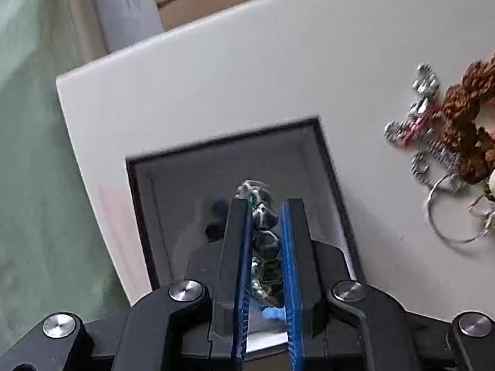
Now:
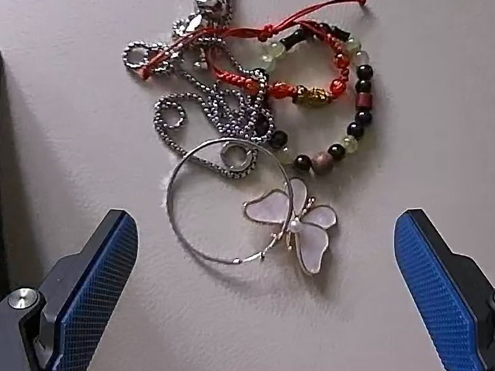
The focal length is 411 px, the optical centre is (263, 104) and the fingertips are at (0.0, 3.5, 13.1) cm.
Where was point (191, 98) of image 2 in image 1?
[429, 152]
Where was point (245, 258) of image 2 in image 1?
[473, 237]
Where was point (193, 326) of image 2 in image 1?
[452, 282]
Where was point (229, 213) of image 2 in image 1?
[460, 214]
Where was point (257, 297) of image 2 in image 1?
[481, 259]
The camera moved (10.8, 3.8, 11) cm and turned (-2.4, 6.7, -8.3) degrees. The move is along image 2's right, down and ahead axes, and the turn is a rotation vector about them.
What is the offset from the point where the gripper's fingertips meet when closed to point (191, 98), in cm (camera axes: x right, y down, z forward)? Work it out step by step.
In image 1: (429, 152)
Lens distortion: too large to triangulate
Depth: about 17.1 cm
Right of the camera = (x - centre x) * depth / focal length = (191 - 263) * 17.1 / 411 = -3.0 cm
Down from the camera = (y - centre y) * depth / focal length = (98 - 104) * 17.1 / 411 = -0.2 cm
From the fingertips = (right, down, depth) - fingertips = (-3.0, -0.2, 17.1) - (0.0, 3.5, 13.1) = (-3.0, -3.7, 4.0) cm
Between the fingers? no
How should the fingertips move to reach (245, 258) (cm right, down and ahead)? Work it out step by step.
In image 1: (473, 237)
Lens distortion: too large to triangulate
Depth: about 15.6 cm
Right of the camera: about -0.7 cm
Down from the camera: about 6.1 cm
From the fingertips = (right, down, depth) - fingertips = (-0.7, 6.1, 15.6) - (0.0, 3.5, 13.1) = (-0.7, 2.6, 2.5) cm
Between the fingers? no
